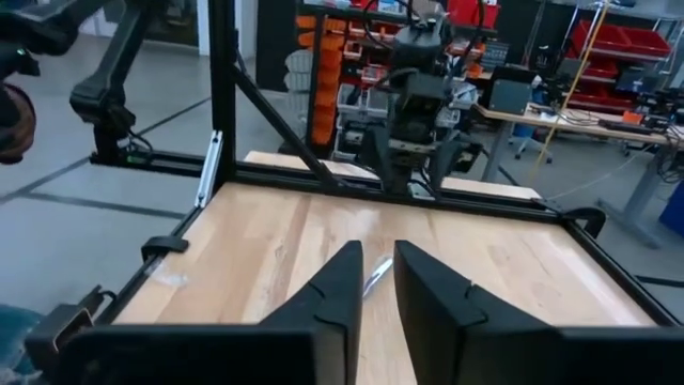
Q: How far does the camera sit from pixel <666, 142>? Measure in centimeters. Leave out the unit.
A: 214.5
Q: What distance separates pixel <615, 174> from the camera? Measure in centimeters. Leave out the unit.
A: 357.1
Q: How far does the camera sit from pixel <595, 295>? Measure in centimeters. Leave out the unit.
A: 53.9
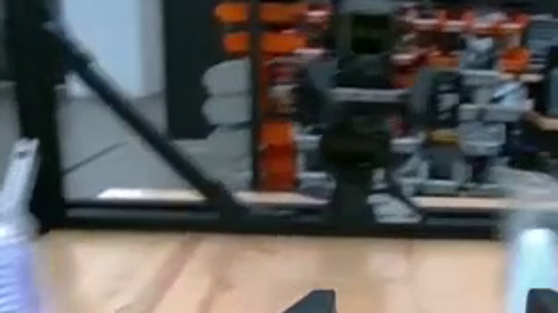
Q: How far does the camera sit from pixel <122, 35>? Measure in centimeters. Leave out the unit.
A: 518.8
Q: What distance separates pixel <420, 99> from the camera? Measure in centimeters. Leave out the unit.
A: 53.4
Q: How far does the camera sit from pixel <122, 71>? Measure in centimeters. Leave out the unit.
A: 523.7
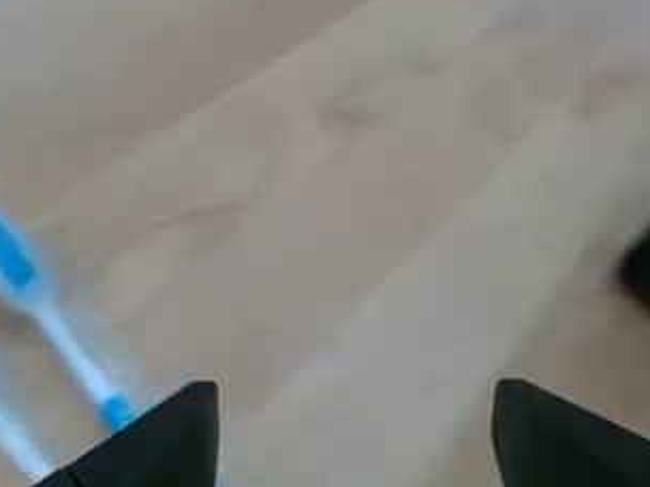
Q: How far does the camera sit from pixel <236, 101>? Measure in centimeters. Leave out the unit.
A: 26.3
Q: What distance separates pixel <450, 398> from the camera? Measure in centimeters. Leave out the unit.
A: 21.5
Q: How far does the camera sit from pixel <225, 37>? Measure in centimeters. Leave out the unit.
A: 28.1
